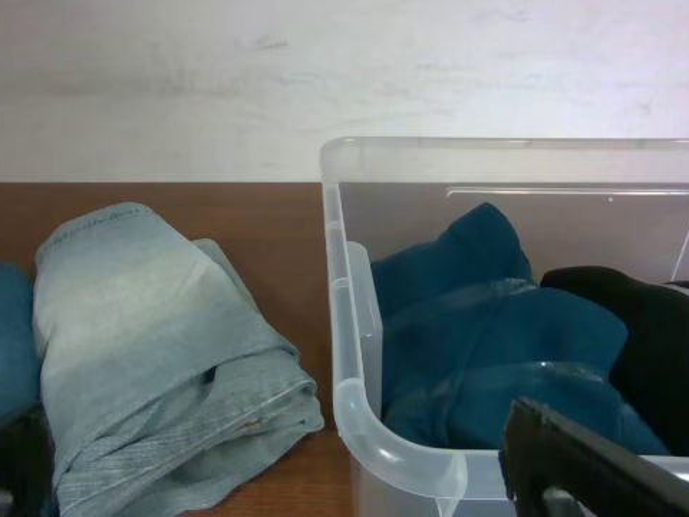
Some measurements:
Horizontally speaking, does the container near (622, 206) need to move left or right to be in the middle of the image? -> left
Quick check: is the hand left or right of the black garment near (676, 365) in the frame? -> left
Which horizontal direction in the frame leads the black garment near (676, 365) to the light jeans near (180, 388)? -> left
If someone slid the container near (622, 206) over to the black garment near (676, 365), would it travel up or down in the frame? -> down
Using the container near (622, 206) as the baseline, is the black garment near (676, 365) farther from the camera or closer to it? -> closer
To get the light jeans near (180, 388) to the container near (622, 206), which way does it have to go in the frame: down or up? -> up
